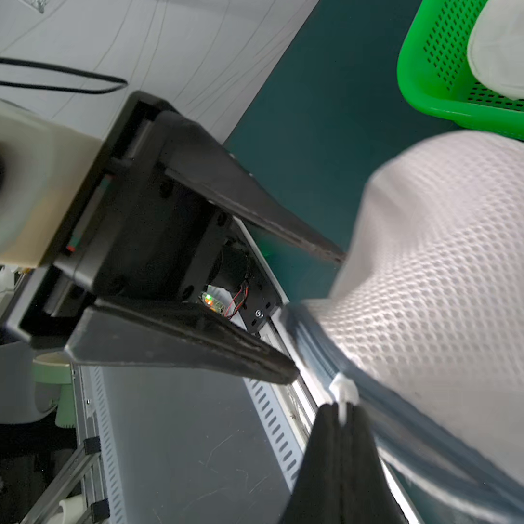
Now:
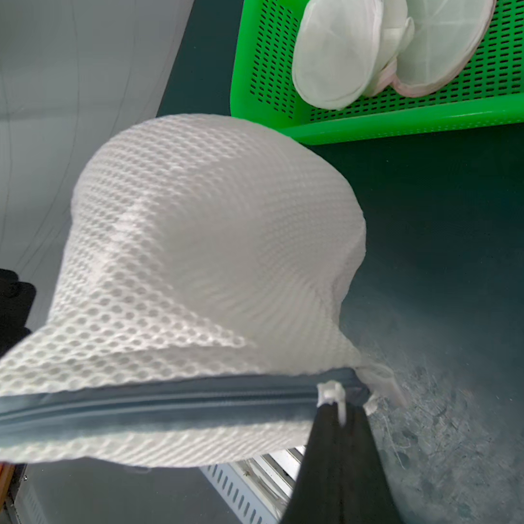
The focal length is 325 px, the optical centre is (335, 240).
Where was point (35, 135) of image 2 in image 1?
[184, 24]
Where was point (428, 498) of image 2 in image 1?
out of view
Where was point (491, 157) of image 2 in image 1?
out of view
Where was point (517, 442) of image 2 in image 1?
out of view
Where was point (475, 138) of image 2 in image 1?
out of view
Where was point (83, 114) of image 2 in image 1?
[228, 17]
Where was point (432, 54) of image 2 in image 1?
out of view
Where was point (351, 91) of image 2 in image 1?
out of view
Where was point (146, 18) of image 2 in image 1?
out of view
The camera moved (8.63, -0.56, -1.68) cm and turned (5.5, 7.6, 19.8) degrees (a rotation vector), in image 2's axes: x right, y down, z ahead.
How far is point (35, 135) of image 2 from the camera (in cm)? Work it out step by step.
In image 1: (184, 24)
Lens distortion: small, but non-square pixels can throw off triangulation
Depth by eye ≈ 54.2 cm
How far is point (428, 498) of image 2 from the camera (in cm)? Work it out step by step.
In image 1: out of view, so can't triangulate
Depth by eye ≈ 30.8 cm
